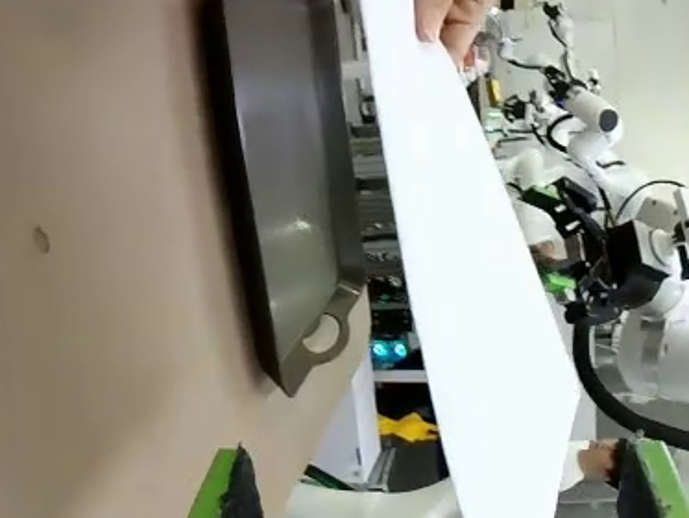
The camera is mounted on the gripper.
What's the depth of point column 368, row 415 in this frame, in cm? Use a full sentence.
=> The camera is separated from point column 368, row 415 by 241.8 cm.
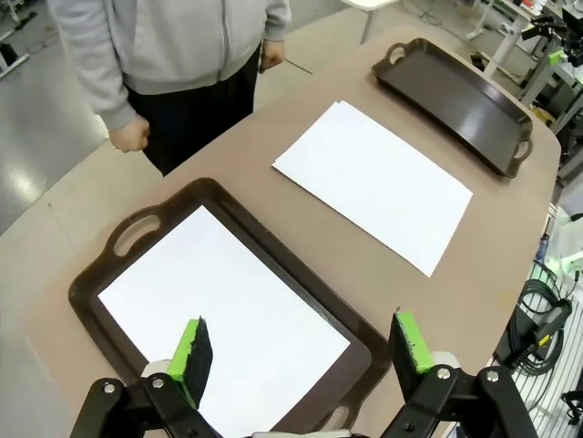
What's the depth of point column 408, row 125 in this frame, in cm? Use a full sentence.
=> The camera is separated from point column 408, row 125 by 62.0 cm.
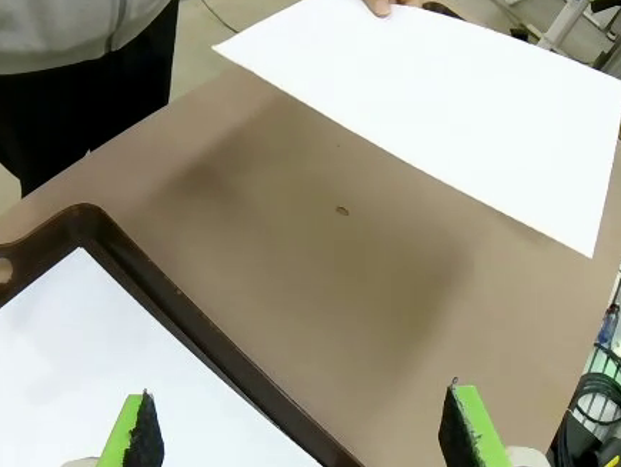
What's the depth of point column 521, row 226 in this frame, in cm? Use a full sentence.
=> The camera is separated from point column 521, row 226 by 65.8 cm.
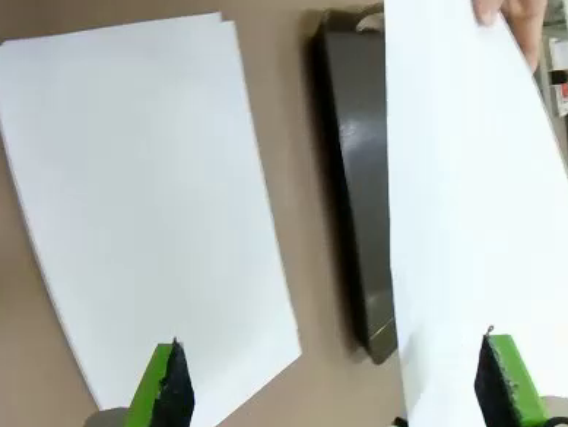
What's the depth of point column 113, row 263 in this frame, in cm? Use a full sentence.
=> The camera is separated from point column 113, row 263 by 34.3 cm.
